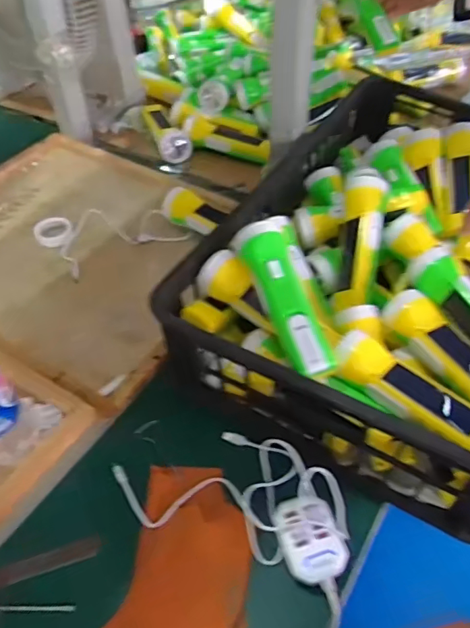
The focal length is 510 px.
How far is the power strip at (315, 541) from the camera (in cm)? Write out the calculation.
Edges: (295, 497), (326, 580)
Physical span ≈ 8.2 cm
Span in the image = √((326 - 295)² + (580 - 497)²) = 89 px
Depth = focal length × physical span / span in the image = 510 × 8.2 / 89 = 47.0 cm
